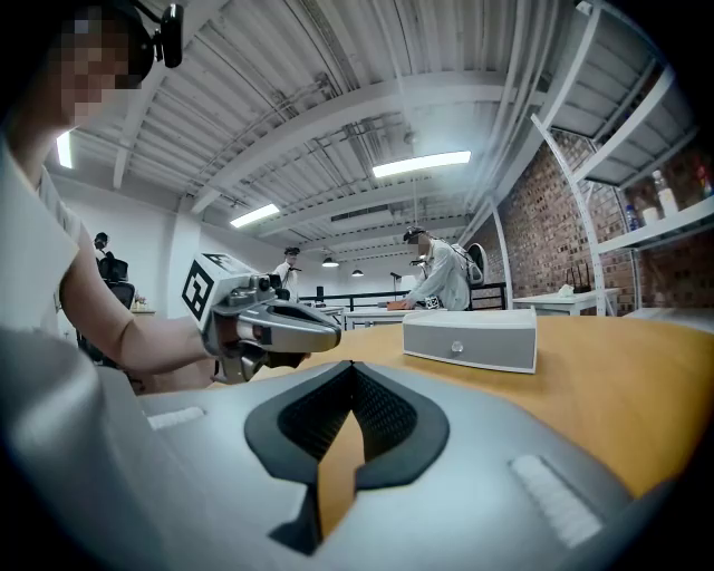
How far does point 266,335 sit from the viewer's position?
0.142m

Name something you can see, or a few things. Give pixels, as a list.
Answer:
- box [469, 338]

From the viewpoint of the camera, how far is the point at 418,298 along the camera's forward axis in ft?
3.978

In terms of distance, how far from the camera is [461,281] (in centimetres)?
115.7

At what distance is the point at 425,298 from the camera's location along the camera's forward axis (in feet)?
3.950

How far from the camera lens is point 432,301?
1185 millimetres

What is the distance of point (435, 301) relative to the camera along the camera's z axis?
118.6 centimetres
